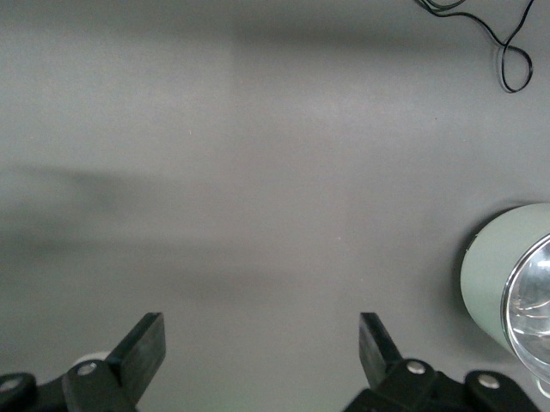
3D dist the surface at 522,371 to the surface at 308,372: 392 mm.
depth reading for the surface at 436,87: 528 mm.
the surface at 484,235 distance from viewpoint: 545 mm.
